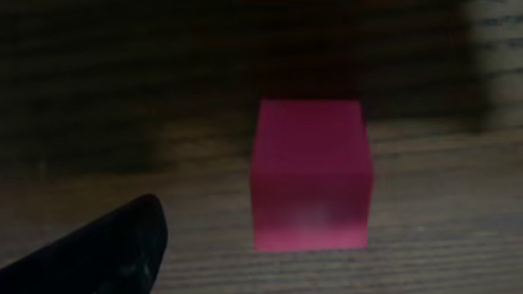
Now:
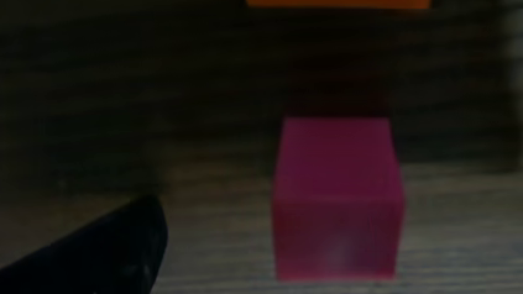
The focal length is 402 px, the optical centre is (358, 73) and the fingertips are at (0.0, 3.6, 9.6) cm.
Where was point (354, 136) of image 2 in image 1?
[326, 115]
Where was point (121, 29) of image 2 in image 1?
[104, 14]
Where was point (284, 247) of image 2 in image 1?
[262, 221]
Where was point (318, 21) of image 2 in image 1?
[292, 8]
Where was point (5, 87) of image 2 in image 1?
out of view
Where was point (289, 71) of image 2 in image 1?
[266, 55]
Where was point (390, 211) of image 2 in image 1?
[360, 188]
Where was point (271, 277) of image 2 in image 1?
[252, 252]
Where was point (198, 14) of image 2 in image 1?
[179, 0]
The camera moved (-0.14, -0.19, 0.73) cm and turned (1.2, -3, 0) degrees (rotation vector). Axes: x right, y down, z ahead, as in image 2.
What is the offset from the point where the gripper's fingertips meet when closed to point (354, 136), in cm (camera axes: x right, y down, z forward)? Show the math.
Same point in image 1: (326, 115)
Lens distortion: small
With the camera's turn undone = (326, 115) rotated by (-1.2, 3, 0) degrees = (347, 123)
Shift in y = 123 − 136 = -13 px
Pixels from centre = 123 − 73 = 50 px
Depth = (focal length × move down − pixels from centre × move ahead) ÷ shift = (402 × (-0.19) − 50 × 0.73) ÷ (-13) = (-76.38 − 36.5) ÷ (-13) = -112.88 ÷ (-13) = 8.7 cm
Right of the camera = (x − centre x) × depth ÷ focal length = (354 − 358) × 8.7 ÷ 402 = -0.1 cm
Down from the camera = (y − centre y) × depth ÷ focal length = (136 − 73) × 8.7 ÷ 402 = 1.4 cm
Offset = (right, down, depth) − fingertips = (-0.1, 1.4, 8.7) − (0.0, 3.6, 9.6) = (-0.1, -2.2, -0.9) cm
If I closed now, would that point be between the fingertips? no
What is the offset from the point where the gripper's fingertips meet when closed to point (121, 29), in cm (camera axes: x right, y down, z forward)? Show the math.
Same point in image 1: (104, 14)
Lens distortion: small
With the camera's turn undone = (104, 14) rotated by (-1.2, 3, 0) degrees = (133, 24)
Shift in x = 133 − 121 = 12 px
Pixels from centre = 133 − 358 = -225 px
Depth = (focal length × move right − pixels from centre × move ahead) ÷ shift = (402 × (-0.14) − (-225) × 0.73) ÷ 12 = (-56.28 − (-164.25)) ÷ 12 = 107.97 ÷ 12 = 9.0 cm
Right of the camera = (x − centre x) × depth ÷ focal length = (121 − 358) × 9.0 ÷ 402 = -5.3 cm
Down from the camera = (y − centre y) × depth ÷ focal length = (29 − 73) × 9.0 ÷ 402 = -1.0 cm
Offset = (right, down, depth) − fingertips = (-5.3, -1.0, 9.0) − (0.0, 3.6, 9.6) = (-5.3, -4.6, -0.6) cm
If I closed now, would that point be between the fingertips? no
